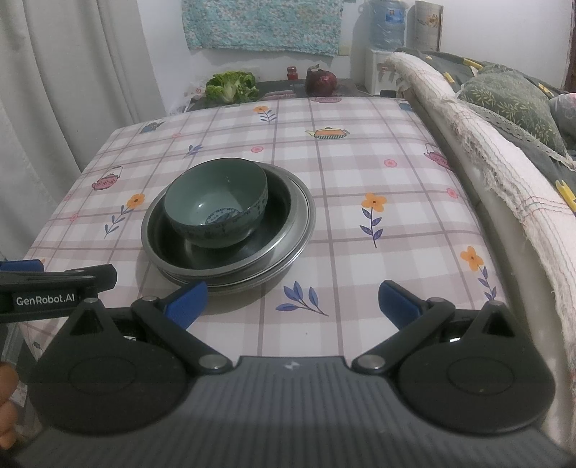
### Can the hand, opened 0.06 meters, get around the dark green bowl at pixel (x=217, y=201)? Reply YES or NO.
NO

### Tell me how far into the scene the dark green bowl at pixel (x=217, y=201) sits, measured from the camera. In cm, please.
32.4 centimeters

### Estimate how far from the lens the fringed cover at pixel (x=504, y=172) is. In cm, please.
30.3 centimeters

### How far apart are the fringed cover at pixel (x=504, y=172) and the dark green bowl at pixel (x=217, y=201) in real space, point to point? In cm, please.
41.1 centimeters

